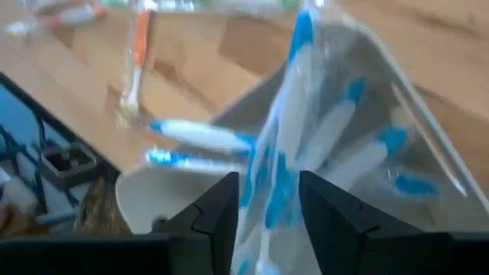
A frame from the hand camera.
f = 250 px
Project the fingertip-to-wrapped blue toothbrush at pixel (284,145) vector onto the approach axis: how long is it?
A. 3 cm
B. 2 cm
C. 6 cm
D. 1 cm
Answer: A. 3 cm
